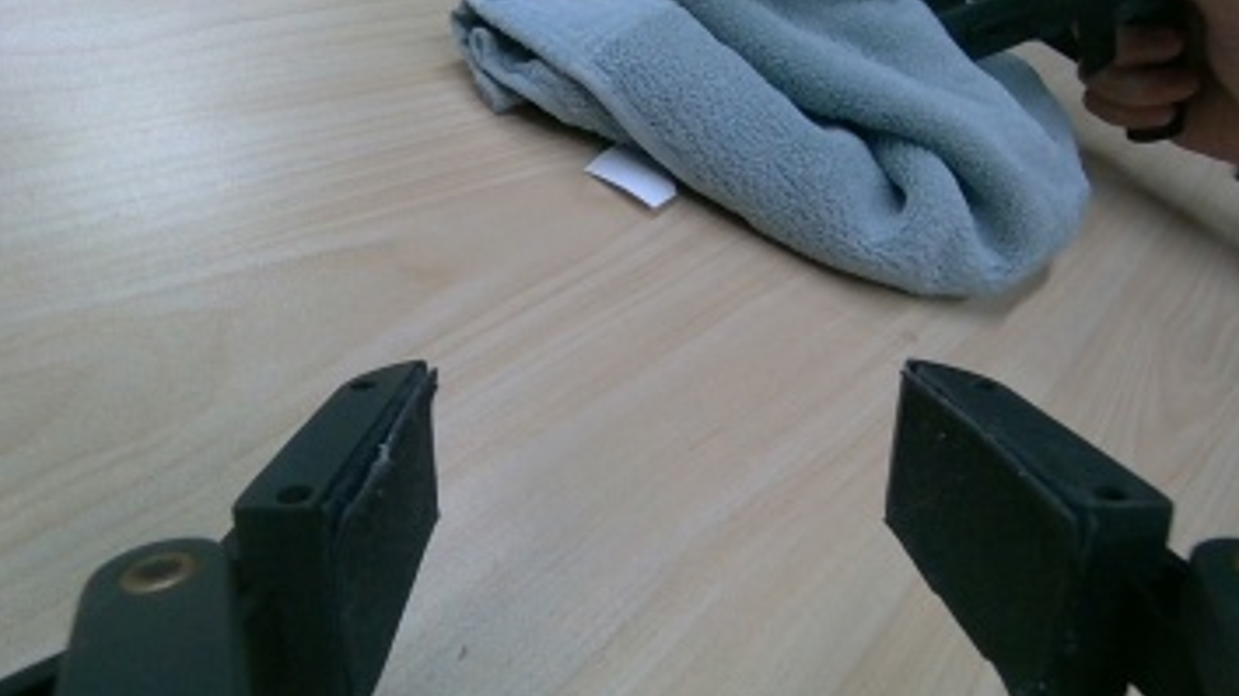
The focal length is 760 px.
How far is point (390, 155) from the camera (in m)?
0.229
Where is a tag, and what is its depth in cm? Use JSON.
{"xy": [631, 173], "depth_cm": 26.1}
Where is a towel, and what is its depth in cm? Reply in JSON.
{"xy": [827, 103], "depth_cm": 26.3}
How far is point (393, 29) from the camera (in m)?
0.277
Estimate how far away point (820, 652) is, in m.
0.166
